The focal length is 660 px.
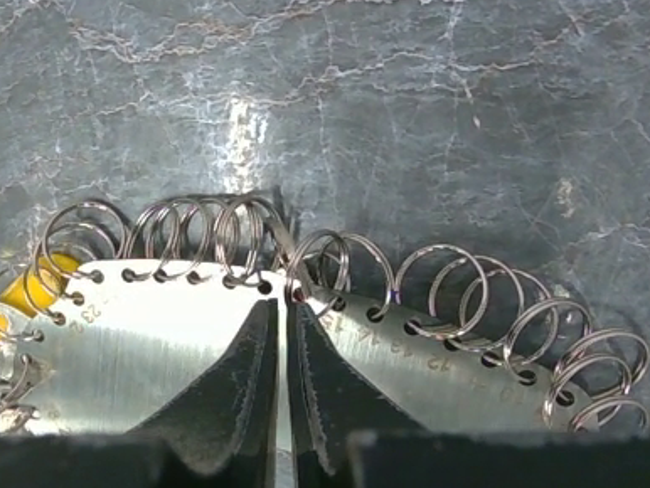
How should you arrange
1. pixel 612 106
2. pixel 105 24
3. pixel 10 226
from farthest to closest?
pixel 10 226
pixel 105 24
pixel 612 106

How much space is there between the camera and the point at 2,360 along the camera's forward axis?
0.663 feet

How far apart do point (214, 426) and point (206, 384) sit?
0.055 feet

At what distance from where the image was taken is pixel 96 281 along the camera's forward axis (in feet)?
0.611

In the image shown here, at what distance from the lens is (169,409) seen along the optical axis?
0.288 ft

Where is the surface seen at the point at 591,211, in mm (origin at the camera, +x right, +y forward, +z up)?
(61, 153, 8)

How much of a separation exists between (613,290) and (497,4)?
0.071 m

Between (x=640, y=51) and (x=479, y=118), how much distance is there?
3.6 centimetres

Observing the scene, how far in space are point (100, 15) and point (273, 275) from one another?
3.28 inches

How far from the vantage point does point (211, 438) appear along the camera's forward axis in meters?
0.076

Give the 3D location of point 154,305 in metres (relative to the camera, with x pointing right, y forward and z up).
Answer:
(-0.048, 0.183, -0.017)

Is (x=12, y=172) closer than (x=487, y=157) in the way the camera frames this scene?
No

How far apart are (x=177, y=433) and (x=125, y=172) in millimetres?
116

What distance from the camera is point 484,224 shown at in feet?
0.522

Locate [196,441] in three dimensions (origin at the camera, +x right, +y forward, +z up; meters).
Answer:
(-0.015, 0.075, -0.023)

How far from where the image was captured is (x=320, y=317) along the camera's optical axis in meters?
0.169

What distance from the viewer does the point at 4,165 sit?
0.619ft

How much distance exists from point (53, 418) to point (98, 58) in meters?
0.111

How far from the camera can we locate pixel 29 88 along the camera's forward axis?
0.181 metres

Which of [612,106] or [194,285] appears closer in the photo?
[612,106]

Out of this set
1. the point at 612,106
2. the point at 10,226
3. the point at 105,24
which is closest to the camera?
the point at 612,106

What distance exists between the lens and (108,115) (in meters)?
0.177

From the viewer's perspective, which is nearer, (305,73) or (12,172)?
(305,73)
